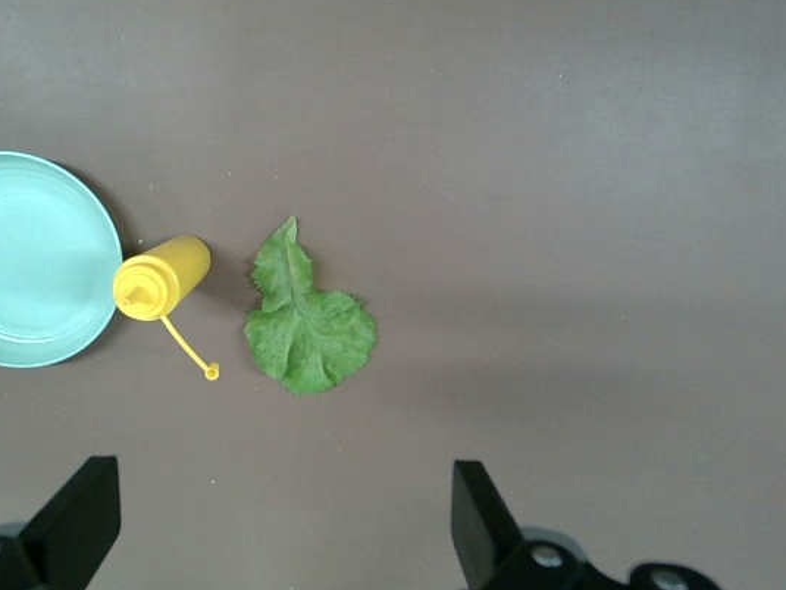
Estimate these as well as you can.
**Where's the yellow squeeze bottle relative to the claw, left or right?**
left

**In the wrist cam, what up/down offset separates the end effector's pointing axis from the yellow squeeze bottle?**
up by 2.2 cm

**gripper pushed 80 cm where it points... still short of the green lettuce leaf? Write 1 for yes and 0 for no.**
0

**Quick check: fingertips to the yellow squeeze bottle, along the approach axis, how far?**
23.3 cm

